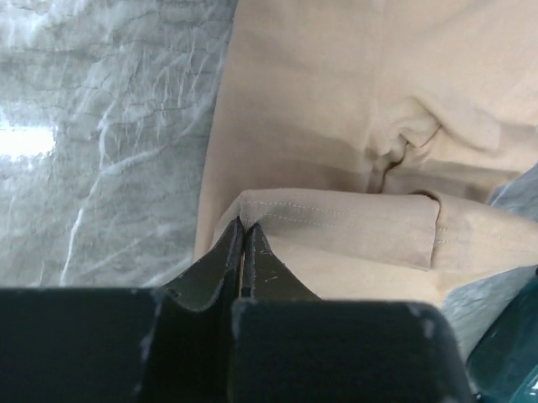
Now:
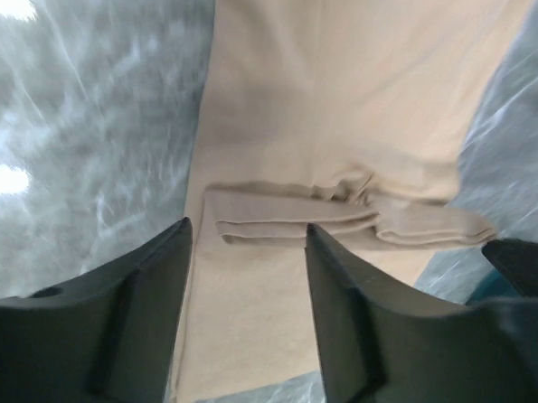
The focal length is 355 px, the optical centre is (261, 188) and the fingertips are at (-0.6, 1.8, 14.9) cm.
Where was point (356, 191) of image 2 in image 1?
[417, 147]
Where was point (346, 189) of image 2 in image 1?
[405, 143]
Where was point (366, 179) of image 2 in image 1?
[431, 133]
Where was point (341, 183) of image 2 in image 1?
[400, 137]
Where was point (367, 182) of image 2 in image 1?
[432, 138]
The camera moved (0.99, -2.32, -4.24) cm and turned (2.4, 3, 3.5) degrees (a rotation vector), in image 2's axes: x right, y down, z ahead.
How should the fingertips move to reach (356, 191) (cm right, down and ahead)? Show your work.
In image 1: (417, 147)
Lens distortion: small
Without the rotation = (417, 147) rotated by (-2.4, -3, -3.5) degrees = (392, 154)
Parallax in y = 154 − 191 = -37 px
Pixels from centre = 154 − 188 = -34 px
Depth = (focal length × move down − pixels from centre × move ahead) / parallax = (355 × (-2.32) − (-34) × (-4.24)) / (-37) = (-823.6 − 144.16) / (-37) = -967.76 / (-37) = 26.2 cm
Right of the camera = (x − centre x) × depth / focal length = (356 − 261) × 26.2 / 355 = 7.0 cm
Down from the camera = (y − centre y) × depth / focal length = (191 − 188) × 26.2 / 355 = 0.2 cm
From the fingertips = (right, down, depth) − fingertips = (7.0, 0.2, 26.2) − (-0.6, 1.8, 14.9) = (7.6, -1.6, 11.3) cm
Would the fingertips close on that exact spot? no
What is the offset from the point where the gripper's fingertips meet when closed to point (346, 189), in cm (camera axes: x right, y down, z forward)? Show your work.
In image 1: (405, 143)
Lens distortion: small
Without the rotation = (405, 143) rotated by (-2.4, -3, -3.5) degrees = (381, 151)
Parallax in y = 151 − 189 = -38 px
Pixels from centre = 151 − 188 = -37 px
Depth = (focal length × move down − pixels from centre × move ahead) / parallax = (355 × (-2.32) − (-37) × (-4.24)) / (-38) = (-823.6 − 156.88) / (-38) = -980.48 / (-38) = 25.8 cm
Right of the camera = (x − centre x) × depth / focal length = (346 − 261) × 25.8 / 355 = 6.2 cm
Down from the camera = (y − centre y) × depth / focal length = (189 − 188) × 25.8 / 355 = 0.1 cm
From the fingertips = (right, down, depth) − fingertips = (6.2, 0.1, 25.8) − (-0.6, 1.8, 14.9) = (6.8, -1.7, 10.9) cm
Would the fingertips close on that exact spot? no
